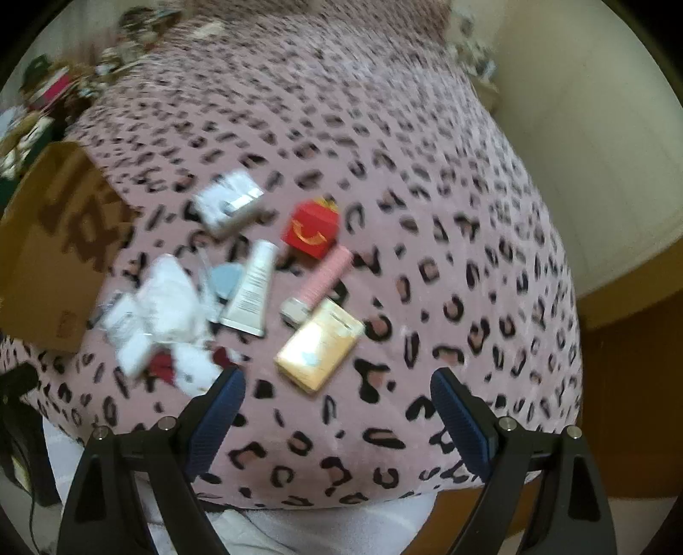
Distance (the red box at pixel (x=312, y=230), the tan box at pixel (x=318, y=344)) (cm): 11.8
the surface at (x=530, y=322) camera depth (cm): 31.6
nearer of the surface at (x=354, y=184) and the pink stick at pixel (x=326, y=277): pink stick at pixel (x=326, y=277)
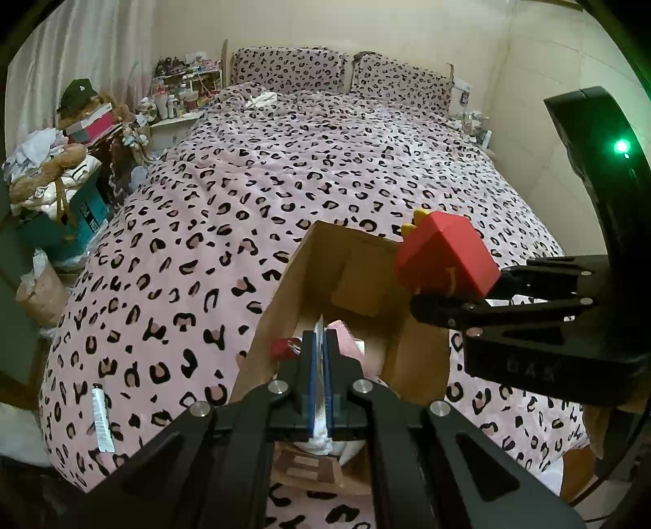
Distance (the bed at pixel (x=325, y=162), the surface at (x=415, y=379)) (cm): 60.6
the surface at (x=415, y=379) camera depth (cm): 23.3
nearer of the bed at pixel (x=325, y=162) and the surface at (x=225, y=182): surface at (x=225, y=182)
